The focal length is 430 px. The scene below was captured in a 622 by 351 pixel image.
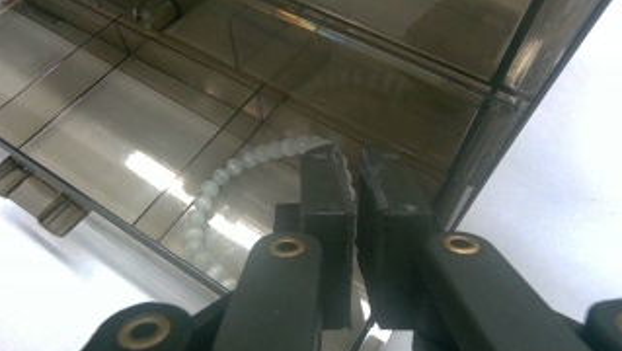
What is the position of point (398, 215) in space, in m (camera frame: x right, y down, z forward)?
(0.016, 0.007, 0.076)

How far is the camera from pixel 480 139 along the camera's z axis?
0.313 ft

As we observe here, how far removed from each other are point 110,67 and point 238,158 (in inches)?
2.97

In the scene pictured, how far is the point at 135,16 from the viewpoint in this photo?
0.12 m

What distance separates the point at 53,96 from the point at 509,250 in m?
0.18

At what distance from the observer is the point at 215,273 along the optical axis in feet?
0.44

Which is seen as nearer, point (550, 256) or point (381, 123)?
point (381, 123)

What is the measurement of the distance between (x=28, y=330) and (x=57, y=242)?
2.8cm

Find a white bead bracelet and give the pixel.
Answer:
(225, 180)

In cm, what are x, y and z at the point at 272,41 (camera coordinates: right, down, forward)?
(-1.0, -3.6, 11.6)

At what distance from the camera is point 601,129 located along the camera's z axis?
17.0 centimetres

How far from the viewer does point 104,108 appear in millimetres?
171

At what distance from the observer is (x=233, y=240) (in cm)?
14.2

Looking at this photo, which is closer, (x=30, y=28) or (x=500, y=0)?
(x=500, y=0)

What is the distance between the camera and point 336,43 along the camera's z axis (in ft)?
0.34

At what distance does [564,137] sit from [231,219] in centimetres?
13.4

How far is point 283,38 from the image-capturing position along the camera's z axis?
0.11m

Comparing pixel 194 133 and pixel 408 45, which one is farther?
pixel 194 133
